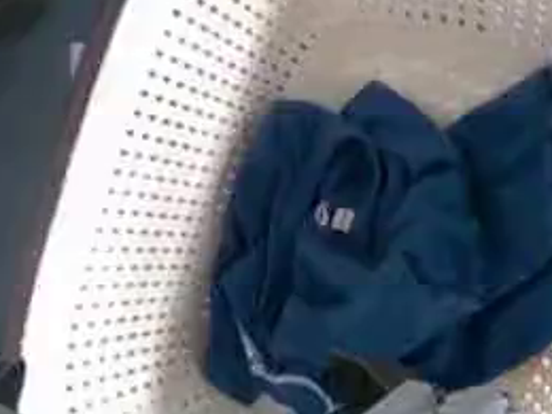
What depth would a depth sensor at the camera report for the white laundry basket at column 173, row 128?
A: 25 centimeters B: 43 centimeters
B
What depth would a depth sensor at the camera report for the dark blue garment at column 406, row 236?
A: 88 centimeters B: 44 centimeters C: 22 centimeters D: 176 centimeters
B
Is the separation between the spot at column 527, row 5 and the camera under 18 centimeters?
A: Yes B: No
B
